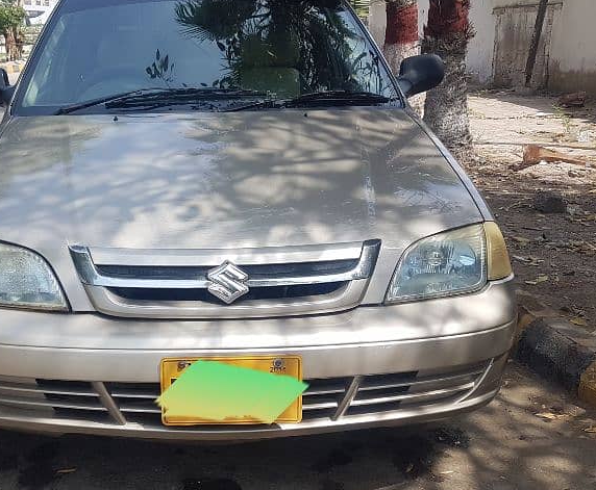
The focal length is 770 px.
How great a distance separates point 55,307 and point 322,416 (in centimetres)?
86

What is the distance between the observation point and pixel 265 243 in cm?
229

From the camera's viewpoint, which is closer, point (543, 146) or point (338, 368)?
point (338, 368)

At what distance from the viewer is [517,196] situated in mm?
6533

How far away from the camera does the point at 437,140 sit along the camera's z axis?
305 centimetres

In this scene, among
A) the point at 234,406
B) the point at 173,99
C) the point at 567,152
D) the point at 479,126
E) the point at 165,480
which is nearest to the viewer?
the point at 234,406

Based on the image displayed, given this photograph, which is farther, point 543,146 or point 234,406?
point 543,146

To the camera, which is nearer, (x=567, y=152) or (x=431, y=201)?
(x=431, y=201)

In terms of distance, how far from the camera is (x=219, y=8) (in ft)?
12.2

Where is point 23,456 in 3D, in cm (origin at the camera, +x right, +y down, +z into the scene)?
(-98, 76, 276)

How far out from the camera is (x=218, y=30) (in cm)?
362

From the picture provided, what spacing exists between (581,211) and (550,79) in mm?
10085

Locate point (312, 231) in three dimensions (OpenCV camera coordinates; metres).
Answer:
(0.04, -0.04, 2.35)

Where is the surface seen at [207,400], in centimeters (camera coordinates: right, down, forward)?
(-26, 44, 221)

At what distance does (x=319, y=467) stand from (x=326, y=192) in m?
0.97

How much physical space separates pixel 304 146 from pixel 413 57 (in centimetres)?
130

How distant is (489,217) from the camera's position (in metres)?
2.59

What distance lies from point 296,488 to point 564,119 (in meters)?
9.58

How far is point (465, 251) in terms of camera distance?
2.49 metres

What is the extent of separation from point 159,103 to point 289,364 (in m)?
1.50

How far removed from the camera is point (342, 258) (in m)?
2.30

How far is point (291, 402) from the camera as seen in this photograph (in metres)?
2.24

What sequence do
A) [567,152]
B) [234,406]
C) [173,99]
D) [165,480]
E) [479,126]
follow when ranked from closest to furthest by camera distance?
[234,406]
[165,480]
[173,99]
[567,152]
[479,126]
